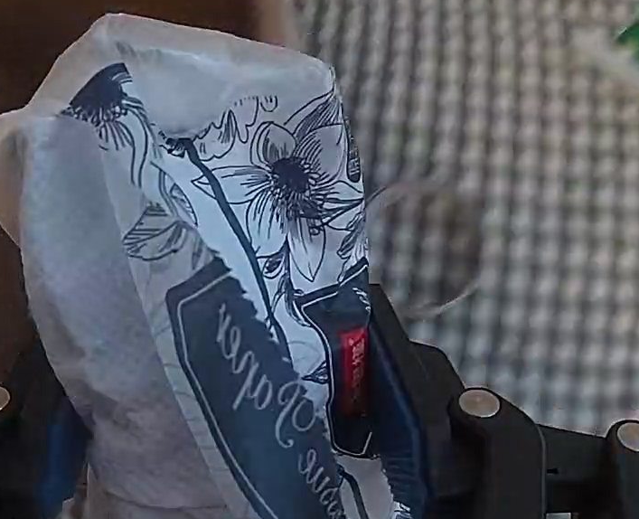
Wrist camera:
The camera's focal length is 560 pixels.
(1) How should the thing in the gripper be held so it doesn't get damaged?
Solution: Gently, with a light squeeze
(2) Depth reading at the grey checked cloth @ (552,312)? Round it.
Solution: Looks like 30 centimeters.
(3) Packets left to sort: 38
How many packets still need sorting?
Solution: 38 packets
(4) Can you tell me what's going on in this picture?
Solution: A black gripper is holding a soft plastic packet printed with flowers, with a checked cloth in the background.
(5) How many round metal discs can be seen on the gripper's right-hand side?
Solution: There are two round metal discs on the right-hand side.
